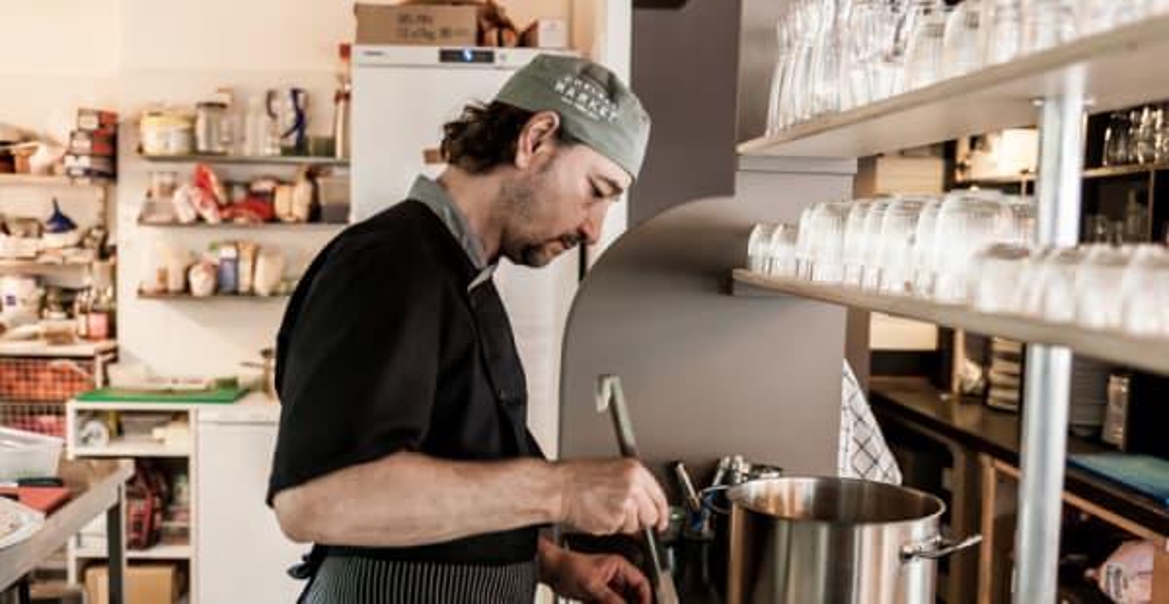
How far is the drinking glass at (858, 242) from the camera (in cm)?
140.2
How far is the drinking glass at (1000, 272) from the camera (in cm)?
101.5
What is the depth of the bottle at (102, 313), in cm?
436.3
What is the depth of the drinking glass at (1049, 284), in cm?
92.5
